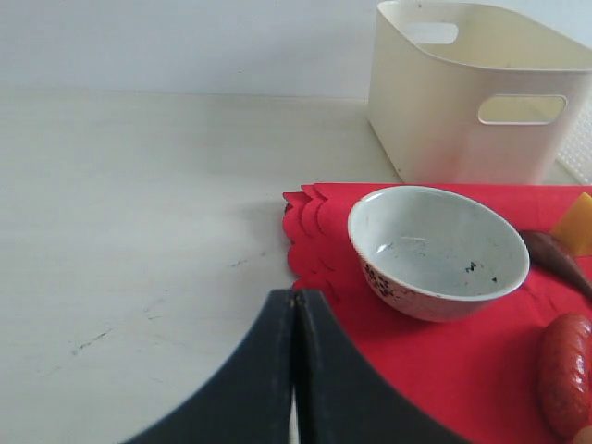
Sorting detections by x descending, would the red sausage come after or before an object sitting exactly at the image centre?
=> before
Because of the red sausage, which side of the frame is the risky lane, left or right?
=> right
